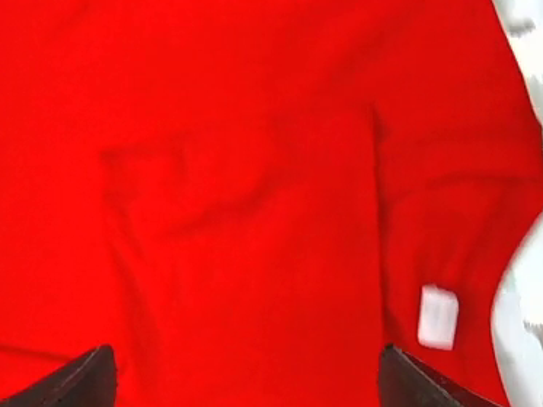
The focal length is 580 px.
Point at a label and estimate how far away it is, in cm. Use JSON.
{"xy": [437, 317], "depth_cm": 28.6}
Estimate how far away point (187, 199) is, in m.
0.323
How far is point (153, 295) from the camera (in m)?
0.346
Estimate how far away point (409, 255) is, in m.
0.286
